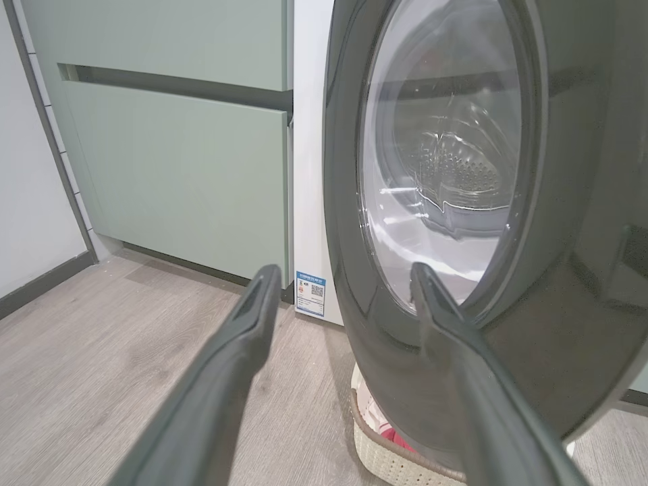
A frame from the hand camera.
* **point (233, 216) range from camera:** 713 millimetres
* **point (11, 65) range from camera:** 673 millimetres
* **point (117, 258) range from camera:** 1026 millimetres
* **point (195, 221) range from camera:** 767 millimetres
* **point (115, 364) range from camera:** 722 millimetres
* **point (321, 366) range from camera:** 702 millimetres
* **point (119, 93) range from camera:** 658 millimetres
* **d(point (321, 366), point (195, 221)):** 418 millimetres
